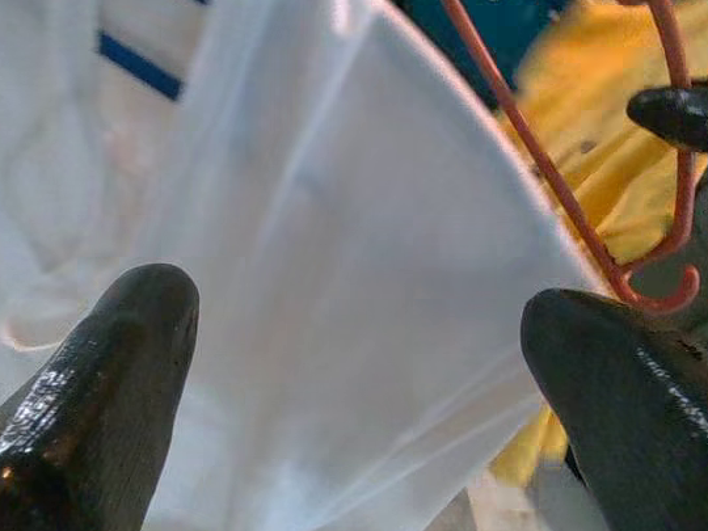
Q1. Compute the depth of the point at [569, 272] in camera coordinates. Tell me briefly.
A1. Close to 5.3 inches.

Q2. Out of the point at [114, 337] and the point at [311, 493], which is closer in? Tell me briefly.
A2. Should be the point at [114, 337].

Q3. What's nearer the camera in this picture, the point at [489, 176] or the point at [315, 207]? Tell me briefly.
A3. Looks like the point at [489, 176].

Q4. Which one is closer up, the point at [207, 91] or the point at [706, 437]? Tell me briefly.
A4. Pretty sure it's the point at [706, 437].

